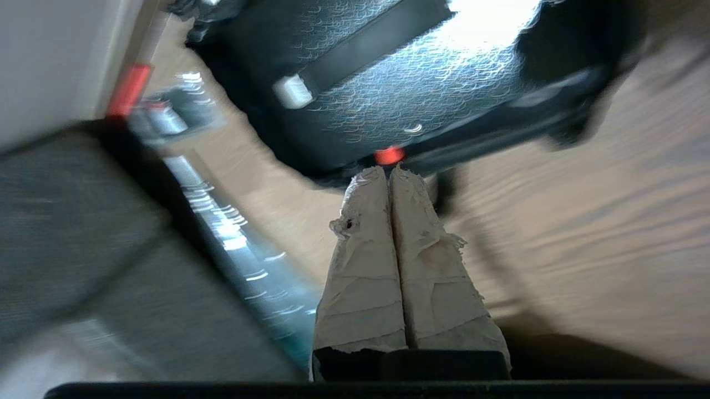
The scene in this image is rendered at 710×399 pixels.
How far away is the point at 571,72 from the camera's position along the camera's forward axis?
221 millimetres

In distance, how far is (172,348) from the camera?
64.2cm

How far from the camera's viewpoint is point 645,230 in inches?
15.27

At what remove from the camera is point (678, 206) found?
0.360 m

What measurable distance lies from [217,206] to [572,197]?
0.636m

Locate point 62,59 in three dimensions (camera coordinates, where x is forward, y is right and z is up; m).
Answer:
(0.466, -0.388, 0.187)

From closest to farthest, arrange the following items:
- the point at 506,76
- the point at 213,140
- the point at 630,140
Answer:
the point at 506,76
the point at 630,140
the point at 213,140

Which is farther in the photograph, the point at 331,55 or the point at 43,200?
the point at 43,200

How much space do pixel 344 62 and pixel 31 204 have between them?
23.03 inches

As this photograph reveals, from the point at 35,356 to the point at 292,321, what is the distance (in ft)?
1.361

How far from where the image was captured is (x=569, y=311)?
49.4 cm

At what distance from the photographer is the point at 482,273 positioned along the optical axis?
1.731 ft

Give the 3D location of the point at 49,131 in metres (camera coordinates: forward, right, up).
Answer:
(0.593, -0.517, 0.118)

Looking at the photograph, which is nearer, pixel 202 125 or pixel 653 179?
pixel 653 179

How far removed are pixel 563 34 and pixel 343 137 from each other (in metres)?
0.187

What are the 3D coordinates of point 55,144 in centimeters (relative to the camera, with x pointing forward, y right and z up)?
(60.8, -51.9, 9.7)

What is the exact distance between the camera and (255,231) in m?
0.742

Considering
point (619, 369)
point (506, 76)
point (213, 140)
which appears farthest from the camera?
point (213, 140)

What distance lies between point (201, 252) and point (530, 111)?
675mm

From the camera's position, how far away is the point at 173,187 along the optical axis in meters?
0.731

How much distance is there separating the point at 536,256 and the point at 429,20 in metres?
0.355

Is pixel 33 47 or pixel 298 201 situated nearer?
pixel 33 47

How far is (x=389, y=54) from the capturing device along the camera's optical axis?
268 mm
